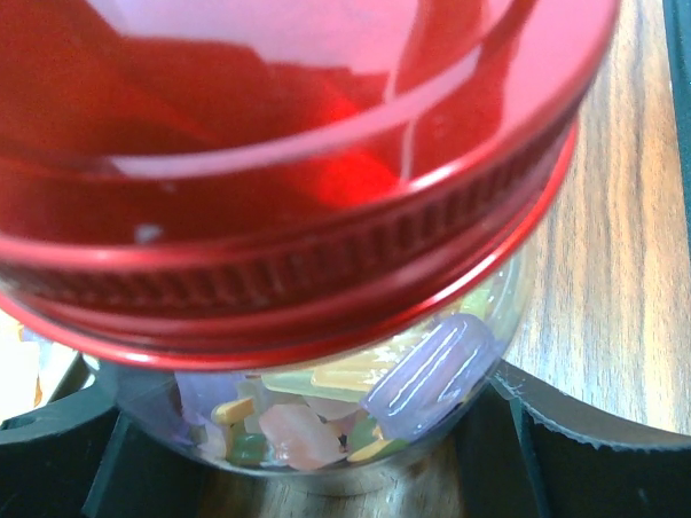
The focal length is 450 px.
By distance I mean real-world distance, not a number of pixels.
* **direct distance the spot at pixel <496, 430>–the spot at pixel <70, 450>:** 7.6 centimetres
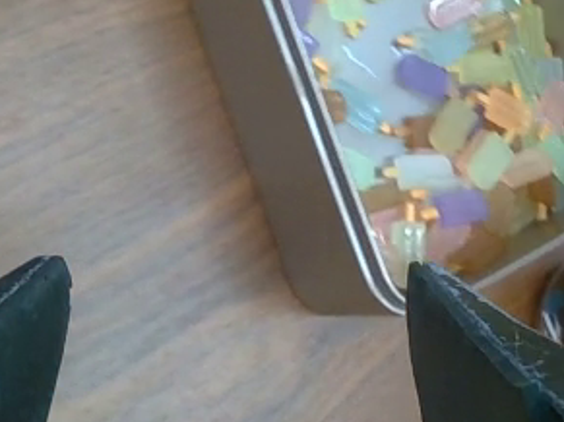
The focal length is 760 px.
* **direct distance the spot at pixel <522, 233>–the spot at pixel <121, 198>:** 17.6 centimetres
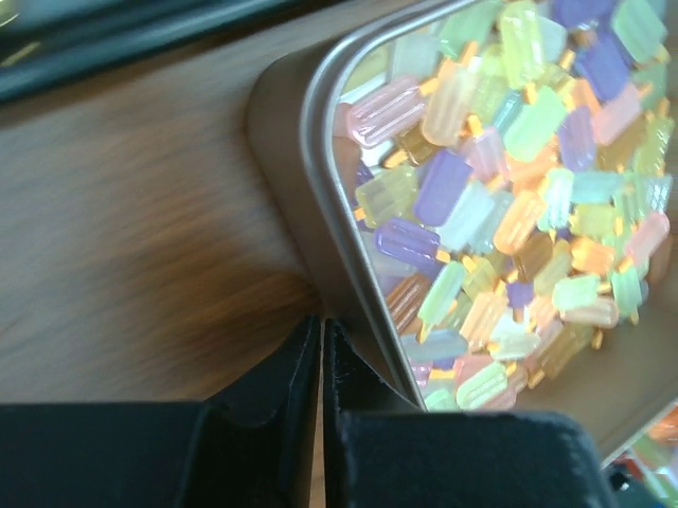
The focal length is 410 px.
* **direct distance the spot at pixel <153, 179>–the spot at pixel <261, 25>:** 5.4 centimetres
